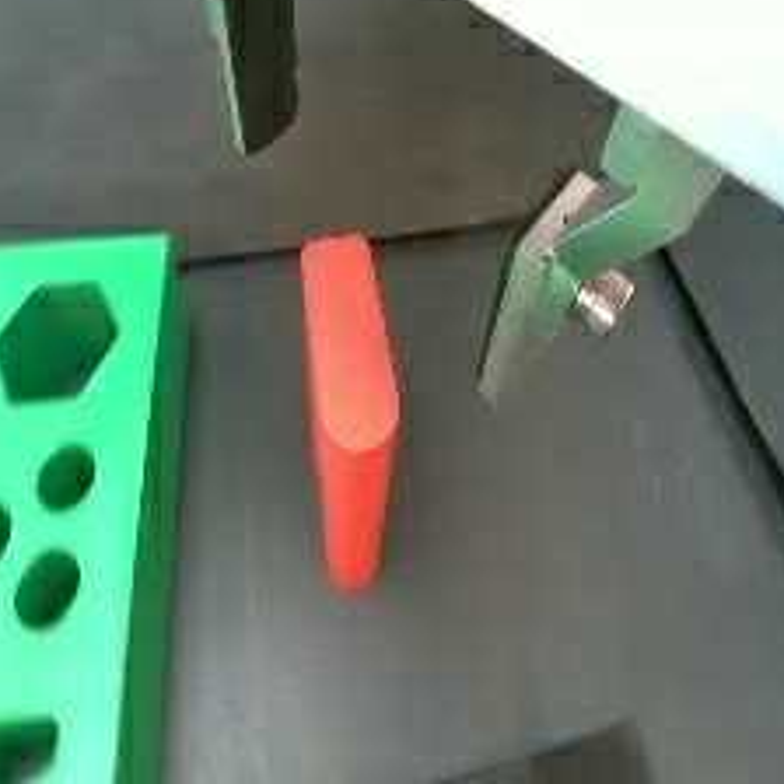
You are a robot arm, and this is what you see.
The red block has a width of 2.5 cm.
